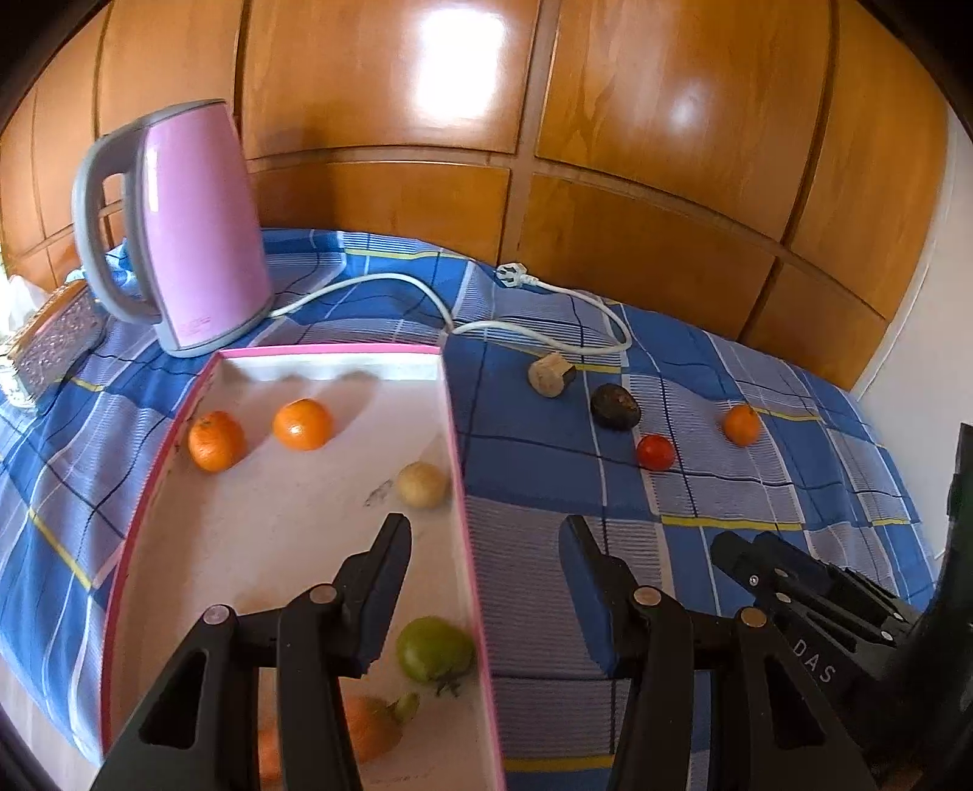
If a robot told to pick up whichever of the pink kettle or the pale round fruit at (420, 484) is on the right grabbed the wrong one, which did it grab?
The pink kettle.
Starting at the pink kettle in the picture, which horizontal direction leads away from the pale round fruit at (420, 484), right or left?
Left.
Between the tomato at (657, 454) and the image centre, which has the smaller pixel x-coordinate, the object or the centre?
The centre.
